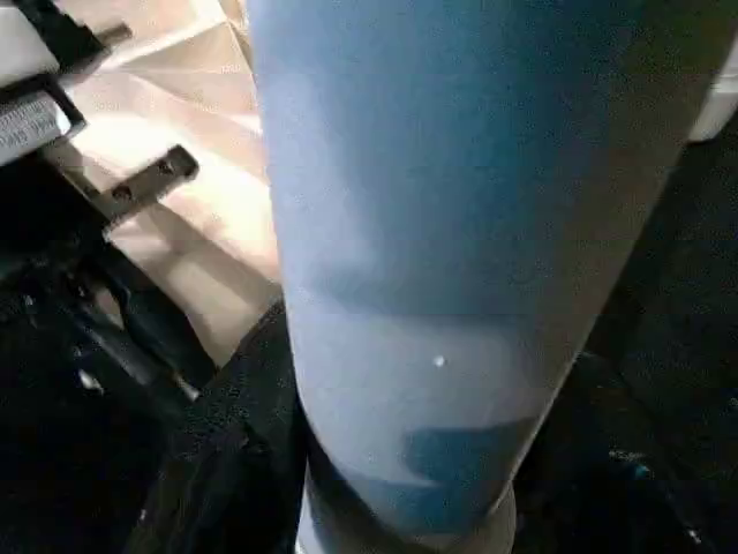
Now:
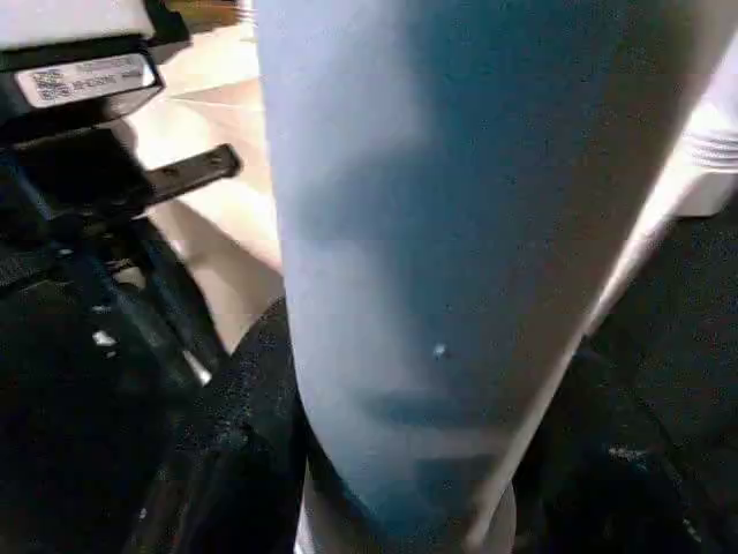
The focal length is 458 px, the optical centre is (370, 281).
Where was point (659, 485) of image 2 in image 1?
on the gripper
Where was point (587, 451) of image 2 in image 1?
on the gripper
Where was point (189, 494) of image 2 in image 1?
on the gripper
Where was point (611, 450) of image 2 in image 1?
on the gripper
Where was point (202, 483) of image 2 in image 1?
on the gripper
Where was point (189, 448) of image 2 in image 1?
on the gripper
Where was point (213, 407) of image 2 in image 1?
on the gripper
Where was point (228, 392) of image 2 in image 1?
on the gripper
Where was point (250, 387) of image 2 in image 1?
on the gripper
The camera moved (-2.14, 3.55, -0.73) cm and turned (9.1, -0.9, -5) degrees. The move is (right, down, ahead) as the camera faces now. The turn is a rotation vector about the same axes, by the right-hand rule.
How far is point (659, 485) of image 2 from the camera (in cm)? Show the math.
In image 1: it moves with the camera, so can't triangulate
Depth by eye ≈ 5.7 cm
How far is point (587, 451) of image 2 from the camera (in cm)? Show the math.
In image 1: it moves with the camera, so can't triangulate
Depth by eye ≈ 6.4 cm
